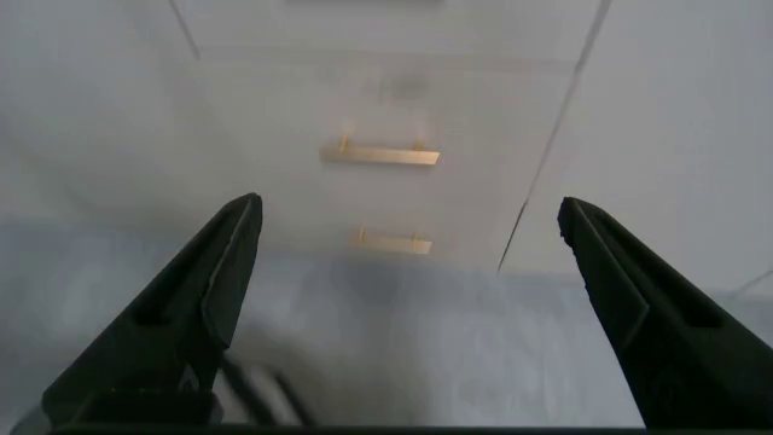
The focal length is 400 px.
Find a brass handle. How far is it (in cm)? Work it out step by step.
Pixel: (344, 152)
Opposite edges: (331, 147), (439, 153)
Size in the image = √((439 − 331)² + (153 − 147)²) = 108 px
True size ≈ 14.9 cm
Distance from the camera = focal length × true size / size in the image = 400 × 14.9 / 108 = 55.2 cm
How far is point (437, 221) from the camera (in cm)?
68.4
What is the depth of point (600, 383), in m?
0.697
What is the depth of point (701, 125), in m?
0.445
